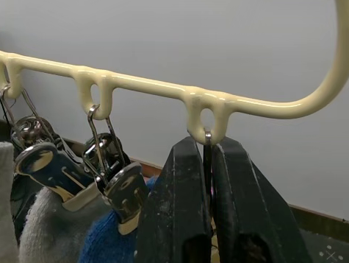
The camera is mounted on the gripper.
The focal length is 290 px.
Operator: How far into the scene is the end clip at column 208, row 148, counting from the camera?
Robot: Somewhere near 0.090 m.
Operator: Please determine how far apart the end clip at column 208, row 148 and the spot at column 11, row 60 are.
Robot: Around 0.081 m.
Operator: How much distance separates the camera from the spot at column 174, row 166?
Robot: About 0.079 m.
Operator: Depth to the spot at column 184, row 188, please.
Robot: 0.071 m or so.
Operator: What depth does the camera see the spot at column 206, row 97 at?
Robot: Roughly 0.090 m.
